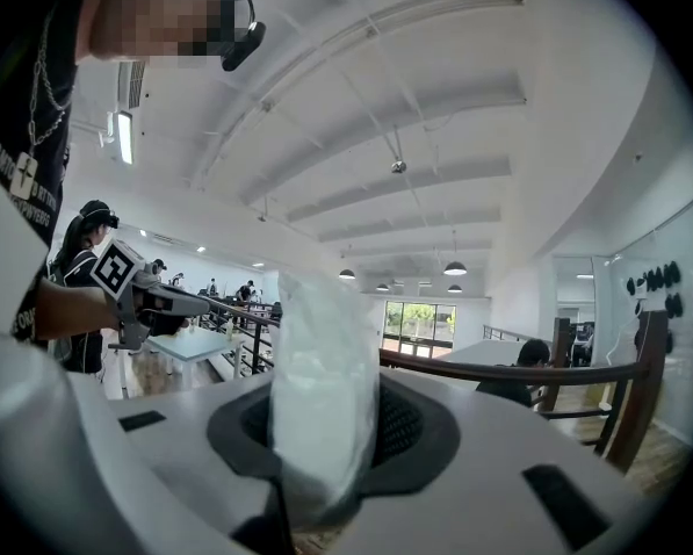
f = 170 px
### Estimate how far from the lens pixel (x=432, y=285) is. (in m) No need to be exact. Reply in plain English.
Pixel (x=432, y=285) lies at roughly 6.17 m from the camera.

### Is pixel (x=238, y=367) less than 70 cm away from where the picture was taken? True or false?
False.

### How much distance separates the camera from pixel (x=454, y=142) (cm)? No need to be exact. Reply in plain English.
Measured from the camera, pixel (x=454, y=142) is 192 cm away.

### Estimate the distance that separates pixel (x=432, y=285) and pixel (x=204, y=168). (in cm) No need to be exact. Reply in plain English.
The real-world distance between pixel (x=432, y=285) and pixel (x=204, y=168) is approximately 725 cm.

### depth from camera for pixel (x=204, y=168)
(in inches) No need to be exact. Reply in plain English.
Measured from the camera, pixel (x=204, y=168) is 89 in away.

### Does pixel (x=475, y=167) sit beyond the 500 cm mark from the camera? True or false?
False.

